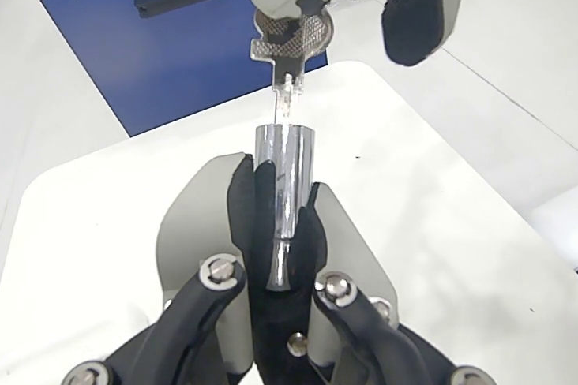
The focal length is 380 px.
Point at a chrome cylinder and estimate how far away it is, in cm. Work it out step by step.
Position in the image: (289, 145)
Endpoints: (277, 289), (285, 125)
Apparent span = sqrt((285 - 277)**2 + (289 - 125)**2) = 164 px
Actual span ~ 5.2 cm
Distance from the camera = focal length * actual span / apparent span = 380 * 5.2 / 164 = 12.0 cm
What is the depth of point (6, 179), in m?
1.72
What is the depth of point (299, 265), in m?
0.11
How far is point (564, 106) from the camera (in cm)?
129.3
